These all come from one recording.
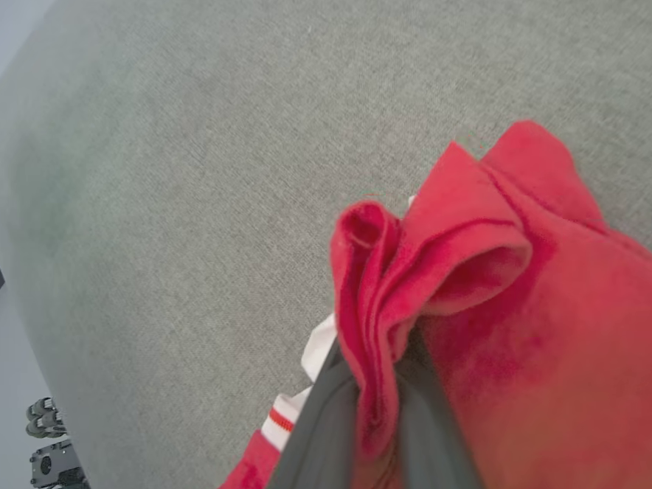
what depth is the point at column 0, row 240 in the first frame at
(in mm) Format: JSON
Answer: {"answer_mm": 306}
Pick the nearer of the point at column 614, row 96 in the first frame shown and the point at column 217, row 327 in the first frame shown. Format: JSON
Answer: {"answer": "point at column 614, row 96 in the first frame shown"}
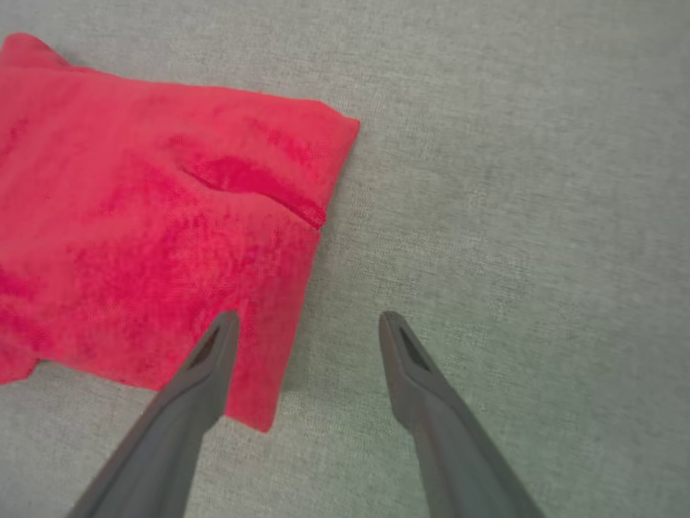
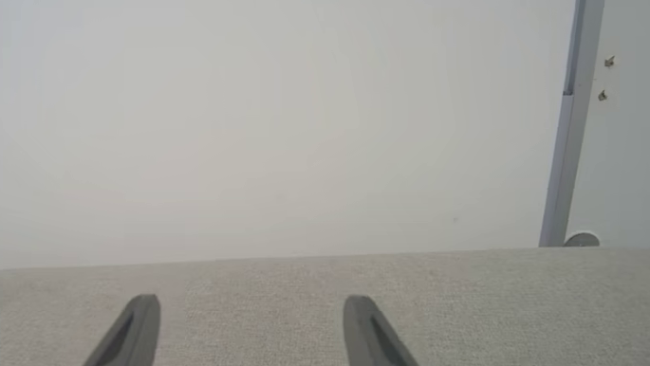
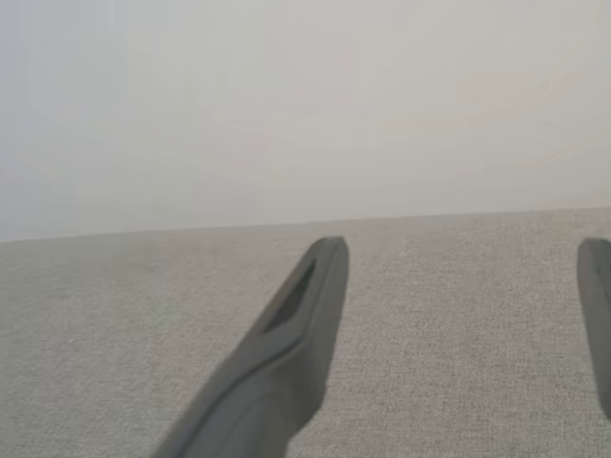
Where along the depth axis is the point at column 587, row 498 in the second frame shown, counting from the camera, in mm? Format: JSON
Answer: {"answer_mm": 150}
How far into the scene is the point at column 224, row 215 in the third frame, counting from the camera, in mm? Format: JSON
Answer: {"answer_mm": 608}
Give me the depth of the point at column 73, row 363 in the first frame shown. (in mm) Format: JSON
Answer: {"answer_mm": 233}
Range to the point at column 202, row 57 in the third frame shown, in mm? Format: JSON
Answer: {"answer_mm": 532}
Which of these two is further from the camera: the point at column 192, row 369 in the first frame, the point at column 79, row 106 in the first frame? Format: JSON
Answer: {"answer": "point at column 79, row 106 in the first frame"}
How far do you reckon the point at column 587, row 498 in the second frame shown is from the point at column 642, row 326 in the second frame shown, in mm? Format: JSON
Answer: {"answer_mm": 74}
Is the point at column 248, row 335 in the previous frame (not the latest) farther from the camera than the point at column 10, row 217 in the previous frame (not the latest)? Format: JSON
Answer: {"answer": false}
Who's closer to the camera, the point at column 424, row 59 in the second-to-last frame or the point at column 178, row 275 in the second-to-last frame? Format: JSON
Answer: {"answer": "point at column 178, row 275 in the second-to-last frame"}
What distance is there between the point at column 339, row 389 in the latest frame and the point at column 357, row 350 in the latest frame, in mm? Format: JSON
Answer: {"answer_mm": 29}
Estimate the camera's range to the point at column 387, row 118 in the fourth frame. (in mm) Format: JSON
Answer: {"answer_mm": 613}
